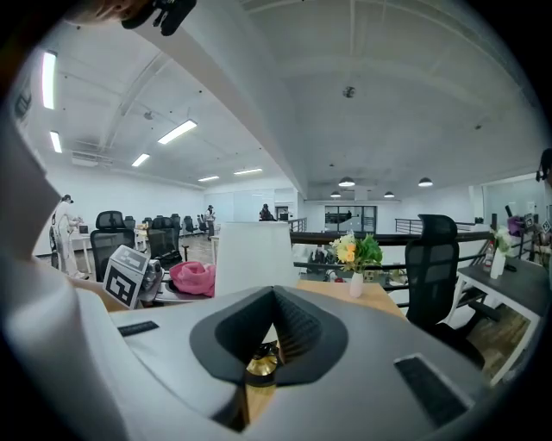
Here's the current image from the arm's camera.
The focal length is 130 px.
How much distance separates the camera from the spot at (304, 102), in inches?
I'd estimate 80.8 in.
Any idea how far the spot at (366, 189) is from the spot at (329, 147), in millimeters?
Approximately 2866 mm.
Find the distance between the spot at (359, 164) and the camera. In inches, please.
About 164.6 in.
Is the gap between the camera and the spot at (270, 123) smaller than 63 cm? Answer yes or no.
No.
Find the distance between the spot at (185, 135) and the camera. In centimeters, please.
Depth: 276.2 cm.
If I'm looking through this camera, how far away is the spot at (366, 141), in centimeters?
Maybe 287.6 cm.
